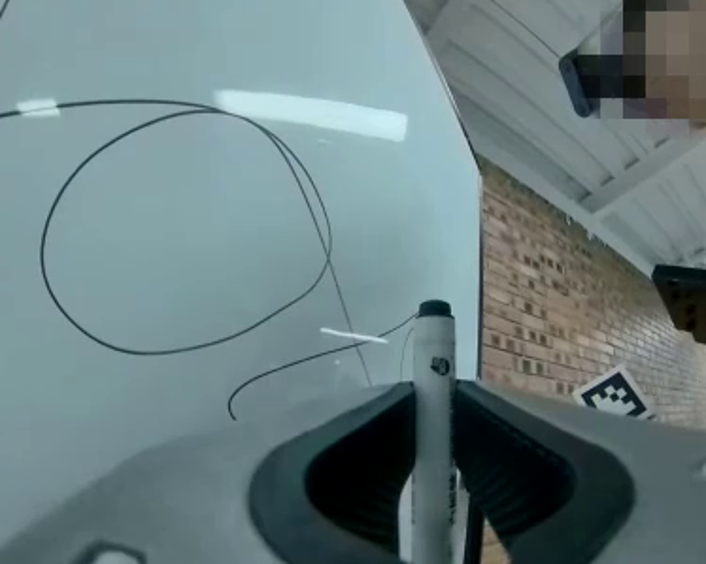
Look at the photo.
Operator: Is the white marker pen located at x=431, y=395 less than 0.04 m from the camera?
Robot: no
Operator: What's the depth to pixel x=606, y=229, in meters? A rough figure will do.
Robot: 1.66
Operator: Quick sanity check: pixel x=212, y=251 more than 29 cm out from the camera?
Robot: no
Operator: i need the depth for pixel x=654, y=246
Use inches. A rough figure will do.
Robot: 64
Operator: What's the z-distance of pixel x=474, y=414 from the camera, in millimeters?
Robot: 91
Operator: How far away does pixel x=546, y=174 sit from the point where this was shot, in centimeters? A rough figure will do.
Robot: 161
